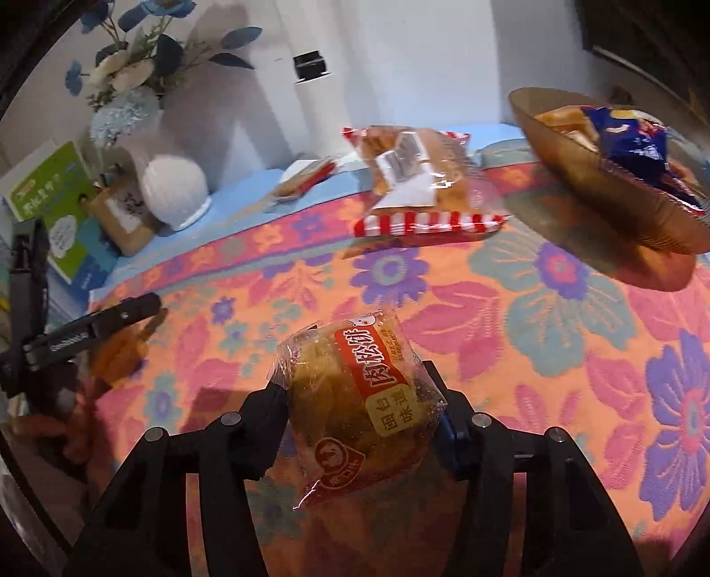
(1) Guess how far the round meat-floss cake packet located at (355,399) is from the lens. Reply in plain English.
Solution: Approximately 8 cm.
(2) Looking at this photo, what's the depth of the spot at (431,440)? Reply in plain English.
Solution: Close to 8 cm.
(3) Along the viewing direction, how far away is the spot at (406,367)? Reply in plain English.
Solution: 9 cm or so.
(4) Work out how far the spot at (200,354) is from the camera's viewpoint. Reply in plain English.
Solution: Looks like 20 cm.
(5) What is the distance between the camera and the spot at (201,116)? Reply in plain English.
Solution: Estimated at 34 cm.
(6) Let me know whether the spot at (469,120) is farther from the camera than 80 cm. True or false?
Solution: false
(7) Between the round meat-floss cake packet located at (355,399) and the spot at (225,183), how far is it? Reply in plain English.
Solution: My estimate is 51 cm.
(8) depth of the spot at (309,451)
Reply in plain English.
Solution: Maybe 8 cm.
